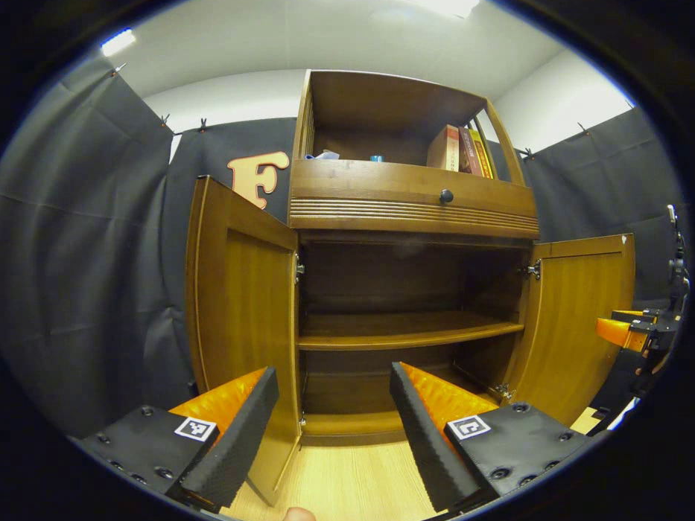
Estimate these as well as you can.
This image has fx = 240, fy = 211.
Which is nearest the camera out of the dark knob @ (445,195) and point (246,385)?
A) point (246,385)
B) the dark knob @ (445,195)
A) point (246,385)
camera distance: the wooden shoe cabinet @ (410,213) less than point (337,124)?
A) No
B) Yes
B) Yes
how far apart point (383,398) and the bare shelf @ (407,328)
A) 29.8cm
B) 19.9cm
A) 29.8cm
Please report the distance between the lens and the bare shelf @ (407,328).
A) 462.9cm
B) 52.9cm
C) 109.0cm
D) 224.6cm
B) 52.9cm
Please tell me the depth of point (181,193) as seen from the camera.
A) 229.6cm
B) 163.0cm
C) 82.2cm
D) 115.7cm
C) 82.2cm
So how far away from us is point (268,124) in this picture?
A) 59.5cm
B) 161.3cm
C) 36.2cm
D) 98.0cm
D) 98.0cm
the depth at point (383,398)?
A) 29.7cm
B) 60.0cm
B) 60.0cm
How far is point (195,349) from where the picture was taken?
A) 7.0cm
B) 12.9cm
B) 12.9cm
